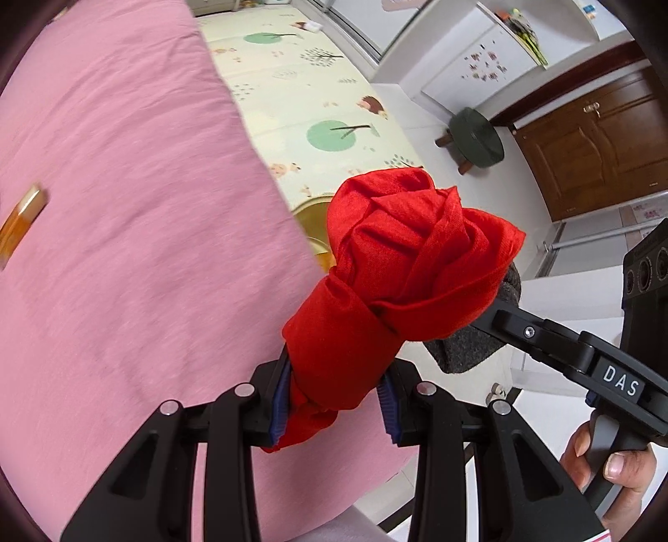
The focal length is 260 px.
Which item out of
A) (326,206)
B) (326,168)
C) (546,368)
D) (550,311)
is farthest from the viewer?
(550,311)

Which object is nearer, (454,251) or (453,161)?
(454,251)

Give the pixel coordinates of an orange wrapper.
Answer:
(21, 221)

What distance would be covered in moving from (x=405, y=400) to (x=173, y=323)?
198 mm

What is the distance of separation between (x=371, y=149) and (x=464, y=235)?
3.348 feet

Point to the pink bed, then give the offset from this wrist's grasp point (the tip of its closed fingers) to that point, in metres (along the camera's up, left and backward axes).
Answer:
(125, 209), offset (0.102, 0.202, -0.048)

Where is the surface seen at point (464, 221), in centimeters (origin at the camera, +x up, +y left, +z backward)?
(1.7, -3.8, -6.8)

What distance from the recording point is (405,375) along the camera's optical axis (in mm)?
88

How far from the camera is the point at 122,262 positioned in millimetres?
174

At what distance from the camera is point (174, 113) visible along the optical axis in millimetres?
205

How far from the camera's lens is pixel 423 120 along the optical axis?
44.09 inches

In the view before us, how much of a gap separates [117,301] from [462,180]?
4.671ft

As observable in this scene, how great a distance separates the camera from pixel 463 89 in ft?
3.004

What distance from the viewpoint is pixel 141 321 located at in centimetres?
17.5

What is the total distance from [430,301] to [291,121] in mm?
979

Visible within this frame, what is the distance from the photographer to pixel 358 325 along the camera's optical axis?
7.8 cm

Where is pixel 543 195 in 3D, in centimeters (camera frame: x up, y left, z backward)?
(75.1, -187.0, -165.2)

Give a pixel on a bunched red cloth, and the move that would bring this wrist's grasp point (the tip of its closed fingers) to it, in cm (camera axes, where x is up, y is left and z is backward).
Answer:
(401,267), offset (3.8, -1.9, 5.8)

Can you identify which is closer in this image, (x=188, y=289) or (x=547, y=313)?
(x=188, y=289)

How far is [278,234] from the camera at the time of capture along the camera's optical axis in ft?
0.790
